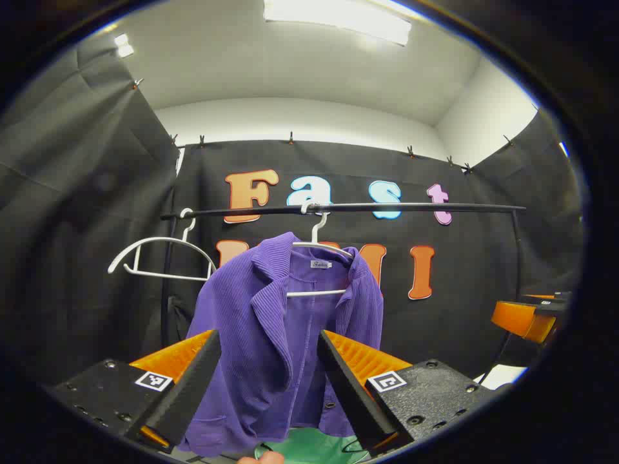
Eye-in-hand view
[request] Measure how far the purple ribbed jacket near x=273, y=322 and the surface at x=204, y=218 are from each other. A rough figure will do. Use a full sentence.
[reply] The purple ribbed jacket near x=273, y=322 and the surface at x=204, y=218 sit about 86 cm from each other.
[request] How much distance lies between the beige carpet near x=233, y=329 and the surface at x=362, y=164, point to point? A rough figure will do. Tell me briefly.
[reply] I don't see a beige carpet.
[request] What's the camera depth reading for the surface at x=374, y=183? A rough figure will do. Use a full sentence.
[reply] Looking through the camera, the surface at x=374, y=183 is about 105 cm away.
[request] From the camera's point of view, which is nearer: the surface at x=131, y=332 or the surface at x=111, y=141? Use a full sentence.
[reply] In the depth comparison of the surface at x=131, y=332 and the surface at x=111, y=141, the closer one is the surface at x=111, y=141.
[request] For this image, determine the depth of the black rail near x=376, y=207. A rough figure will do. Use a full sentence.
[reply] The distance between the lens and the black rail near x=376, y=207 is 36 cm.
